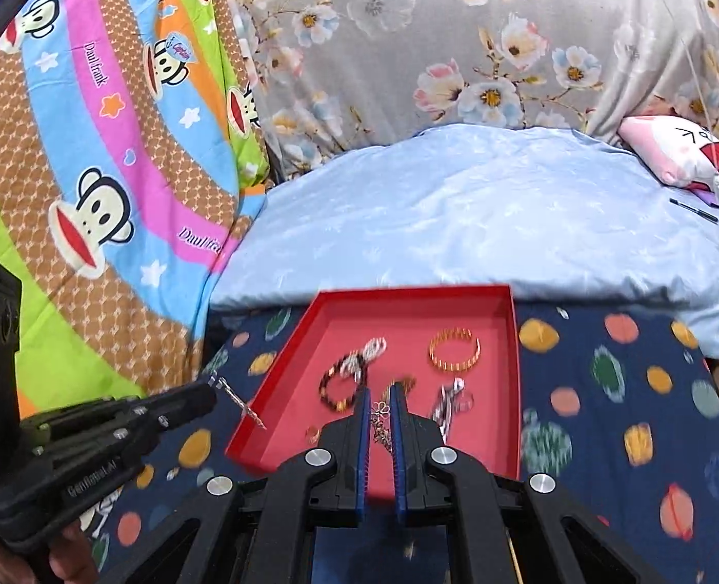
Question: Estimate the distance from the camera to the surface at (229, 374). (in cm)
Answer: It's roughly 41.0 cm from the lens.

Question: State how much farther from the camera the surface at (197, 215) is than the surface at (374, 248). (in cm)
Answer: The surface at (197, 215) sits 15.9 cm further back.

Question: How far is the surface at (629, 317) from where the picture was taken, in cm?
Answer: 28.5 cm or so.

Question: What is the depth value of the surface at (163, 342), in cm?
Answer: It's 46.9 cm away.

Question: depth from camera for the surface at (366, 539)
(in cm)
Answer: Around 19.3 cm.

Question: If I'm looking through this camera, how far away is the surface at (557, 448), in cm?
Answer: Maybe 20.4 cm.

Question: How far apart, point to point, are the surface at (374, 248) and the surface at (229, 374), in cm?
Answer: Somewhere around 28.8 cm.

